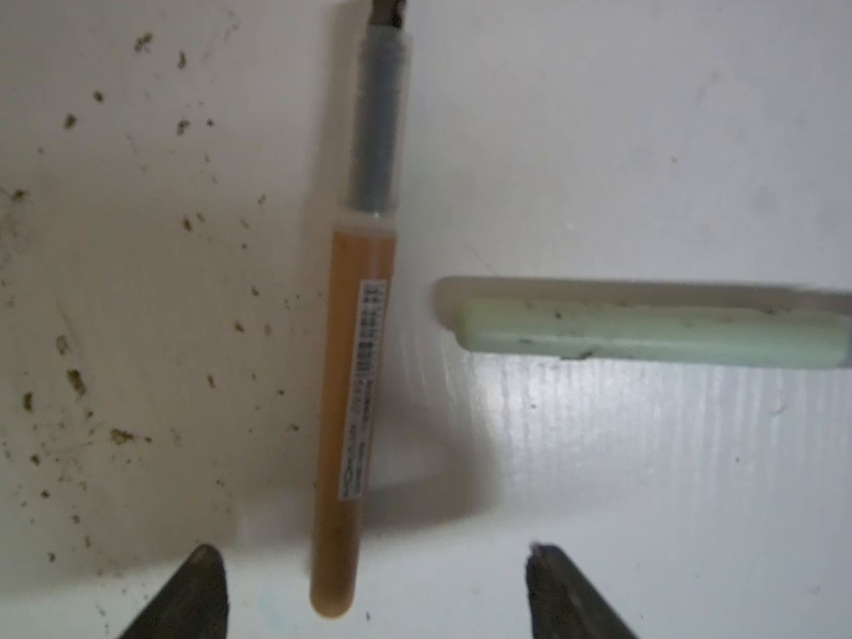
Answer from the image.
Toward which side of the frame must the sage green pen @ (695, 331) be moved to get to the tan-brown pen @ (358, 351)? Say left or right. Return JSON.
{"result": "left"}
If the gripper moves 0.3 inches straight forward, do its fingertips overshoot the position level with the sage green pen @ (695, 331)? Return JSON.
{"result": false}
